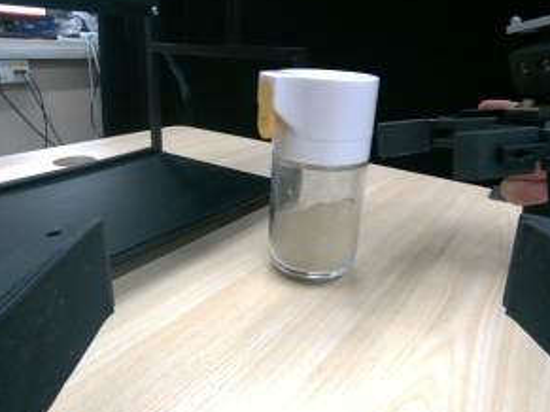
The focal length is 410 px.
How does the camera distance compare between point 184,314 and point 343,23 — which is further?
point 343,23

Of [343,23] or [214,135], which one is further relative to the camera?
[343,23]

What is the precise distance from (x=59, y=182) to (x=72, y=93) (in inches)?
59.44

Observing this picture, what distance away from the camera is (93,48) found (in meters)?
1.717

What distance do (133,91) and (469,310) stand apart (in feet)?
5.092

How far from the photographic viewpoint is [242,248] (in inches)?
12.31

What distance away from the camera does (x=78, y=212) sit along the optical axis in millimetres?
340

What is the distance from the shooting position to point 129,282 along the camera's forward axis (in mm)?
264

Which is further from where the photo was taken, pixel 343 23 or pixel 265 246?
pixel 343 23

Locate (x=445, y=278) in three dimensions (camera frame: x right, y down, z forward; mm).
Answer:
(118, 50, 285)

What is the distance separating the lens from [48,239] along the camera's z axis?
0.262 ft

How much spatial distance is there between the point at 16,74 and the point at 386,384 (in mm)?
1759

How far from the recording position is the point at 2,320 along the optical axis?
58 mm

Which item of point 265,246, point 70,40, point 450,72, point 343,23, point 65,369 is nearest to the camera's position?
point 65,369

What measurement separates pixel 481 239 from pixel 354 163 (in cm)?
17.5

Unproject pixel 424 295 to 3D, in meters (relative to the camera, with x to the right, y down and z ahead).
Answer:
(0.096, 0.058, 0.264)

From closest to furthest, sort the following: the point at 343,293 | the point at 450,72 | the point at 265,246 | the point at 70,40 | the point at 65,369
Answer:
the point at 65,369 → the point at 343,293 → the point at 265,246 → the point at 450,72 → the point at 70,40

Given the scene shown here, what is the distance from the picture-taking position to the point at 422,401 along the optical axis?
7.31 inches

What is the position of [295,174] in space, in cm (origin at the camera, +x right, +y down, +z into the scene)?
(1.2, -1.8, 23.7)

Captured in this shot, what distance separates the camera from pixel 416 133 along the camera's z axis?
0.967 feet

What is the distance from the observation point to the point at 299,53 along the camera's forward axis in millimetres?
349

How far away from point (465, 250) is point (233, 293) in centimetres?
19.1

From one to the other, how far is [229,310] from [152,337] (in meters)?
0.046
